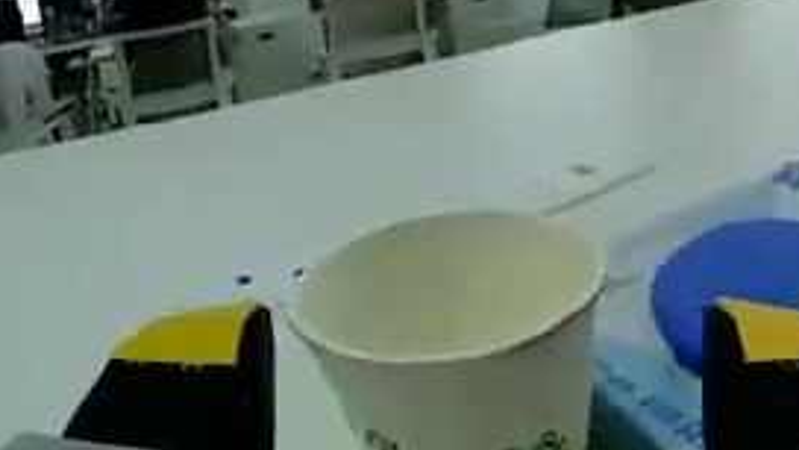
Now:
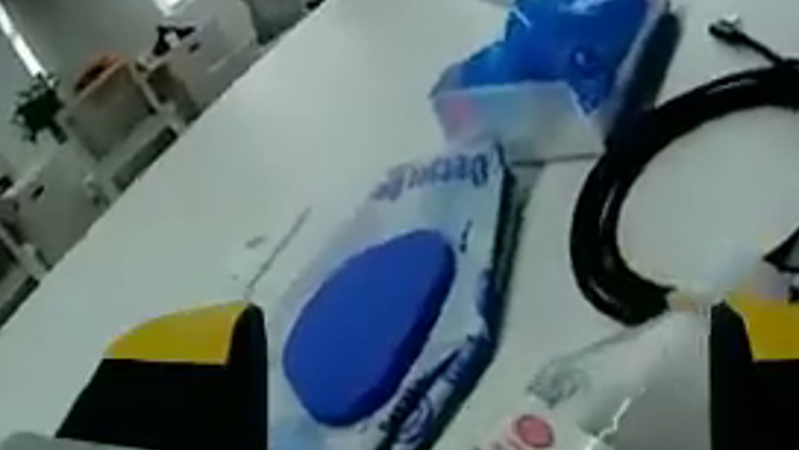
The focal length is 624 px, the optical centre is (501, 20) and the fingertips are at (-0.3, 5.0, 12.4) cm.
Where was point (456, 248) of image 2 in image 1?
out of view
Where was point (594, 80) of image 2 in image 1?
out of view
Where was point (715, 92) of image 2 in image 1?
out of view
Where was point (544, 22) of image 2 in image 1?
out of view
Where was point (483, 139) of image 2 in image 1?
out of view
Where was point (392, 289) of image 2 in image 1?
[797, 265]
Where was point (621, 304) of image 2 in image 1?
out of view
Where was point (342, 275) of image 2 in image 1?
[733, 231]
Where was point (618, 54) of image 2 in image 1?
out of view
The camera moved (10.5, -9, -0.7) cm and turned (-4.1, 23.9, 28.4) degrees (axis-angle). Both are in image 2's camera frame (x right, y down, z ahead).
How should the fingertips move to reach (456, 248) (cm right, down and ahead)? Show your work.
Match in image 1: out of view, so can't triangulate
Depth ≈ 28.5 cm
Right of the camera ≈ -2.2 cm
Down from the camera ≈ 10.9 cm
Offset = (right, down, depth) - fingertips = (-2.2, 10.9, 28.5) - (-0.3, 5.0, 12.4) = (-1.9, 5.9, 16.1) cm
Would closing now pinch that exact spot? no
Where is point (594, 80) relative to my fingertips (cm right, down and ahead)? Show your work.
Match in image 1: out of view, so can't triangulate
Depth ≈ 30.6 cm
Right of the camera = (x - centre x) × depth / focal length = (594 - 501) × 30.6 / 624 = 4.6 cm
Down from the camera = (y - centre y) × depth / focal length = (80 - 20) × 30.6 / 624 = 2.9 cm
Offset = (right, down, depth) - fingertips = (4.6, 2.9, 30.6) - (-0.3, 5.0, 12.4) = (4.9, -2.1, 18.2) cm
Would closing now pinch that exact spot? no
